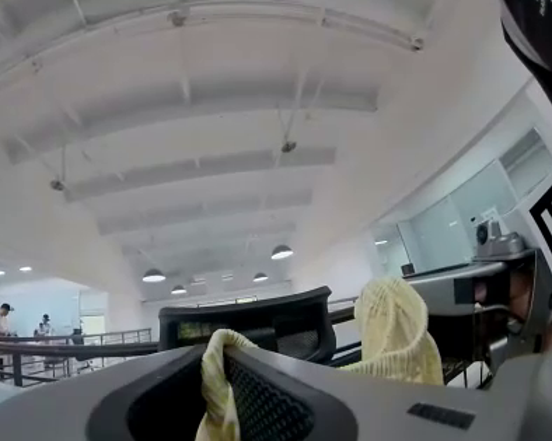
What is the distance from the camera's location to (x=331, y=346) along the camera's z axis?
1.257ft

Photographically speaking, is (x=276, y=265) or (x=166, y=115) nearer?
(x=166, y=115)

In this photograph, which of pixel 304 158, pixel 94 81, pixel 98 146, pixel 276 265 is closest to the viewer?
pixel 94 81

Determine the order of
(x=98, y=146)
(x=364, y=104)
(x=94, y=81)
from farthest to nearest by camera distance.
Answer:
(x=364, y=104)
(x=98, y=146)
(x=94, y=81)

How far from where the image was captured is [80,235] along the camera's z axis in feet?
11.07

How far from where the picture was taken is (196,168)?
12.151 ft

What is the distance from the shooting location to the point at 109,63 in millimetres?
1577

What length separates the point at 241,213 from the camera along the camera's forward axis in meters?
5.33

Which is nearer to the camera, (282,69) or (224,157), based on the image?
(282,69)

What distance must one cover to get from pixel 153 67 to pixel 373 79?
9.944ft

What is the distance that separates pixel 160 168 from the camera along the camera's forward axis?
11.358 feet

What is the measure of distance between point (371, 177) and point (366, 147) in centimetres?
54.1

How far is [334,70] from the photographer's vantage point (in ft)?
8.88

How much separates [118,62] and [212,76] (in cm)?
111.2

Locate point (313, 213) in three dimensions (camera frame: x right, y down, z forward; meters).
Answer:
(1.051, -0.200, 6.185)

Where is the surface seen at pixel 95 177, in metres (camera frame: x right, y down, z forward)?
(-3.136, -0.880, 2.876)

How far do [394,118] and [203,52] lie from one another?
289.1 centimetres

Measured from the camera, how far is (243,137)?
11.199 feet

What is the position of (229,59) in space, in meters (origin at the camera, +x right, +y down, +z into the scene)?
(-0.436, -1.914, 2.172)

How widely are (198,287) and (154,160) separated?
4836 millimetres

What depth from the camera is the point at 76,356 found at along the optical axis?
723 mm

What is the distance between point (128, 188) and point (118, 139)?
1.09 m

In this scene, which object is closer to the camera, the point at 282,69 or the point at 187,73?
the point at 187,73
